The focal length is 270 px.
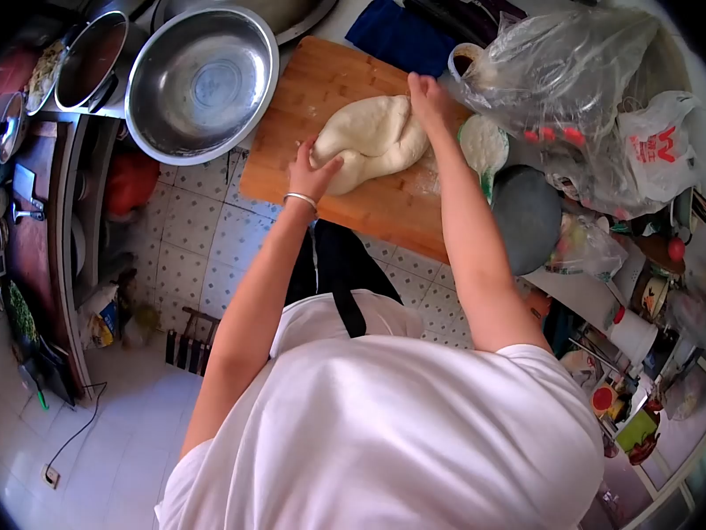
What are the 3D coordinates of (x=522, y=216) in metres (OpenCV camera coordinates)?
(0.397, -0.118, 0.539)

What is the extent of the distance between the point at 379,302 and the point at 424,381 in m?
0.259

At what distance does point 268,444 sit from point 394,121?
49.2 cm

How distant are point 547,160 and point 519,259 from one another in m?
0.259

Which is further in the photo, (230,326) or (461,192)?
(461,192)

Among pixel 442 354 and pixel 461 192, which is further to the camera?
pixel 461 192

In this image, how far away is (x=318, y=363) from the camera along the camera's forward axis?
25.0cm

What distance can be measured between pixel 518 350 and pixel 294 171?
14.77 inches

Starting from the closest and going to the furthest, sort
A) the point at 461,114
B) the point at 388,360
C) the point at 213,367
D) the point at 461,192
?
the point at 388,360
the point at 213,367
the point at 461,192
the point at 461,114

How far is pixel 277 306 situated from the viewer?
1.145 feet

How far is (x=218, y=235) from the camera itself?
1.217m

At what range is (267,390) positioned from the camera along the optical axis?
234mm

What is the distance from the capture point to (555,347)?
4.473ft

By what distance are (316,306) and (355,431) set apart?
0.274 m

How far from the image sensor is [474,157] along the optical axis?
0.466m

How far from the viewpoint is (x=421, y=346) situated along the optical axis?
265 mm

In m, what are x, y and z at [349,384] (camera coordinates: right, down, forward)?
(-0.003, 0.101, 0.215)

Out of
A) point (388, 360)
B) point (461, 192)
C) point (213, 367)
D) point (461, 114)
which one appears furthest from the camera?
point (461, 114)

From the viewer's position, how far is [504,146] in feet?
1.536

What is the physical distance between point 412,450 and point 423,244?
457mm

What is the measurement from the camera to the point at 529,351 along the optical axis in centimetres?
20.2

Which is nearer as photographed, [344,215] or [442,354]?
[442,354]

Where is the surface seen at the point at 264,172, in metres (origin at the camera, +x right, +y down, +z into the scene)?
(-0.162, -0.173, 0.465)
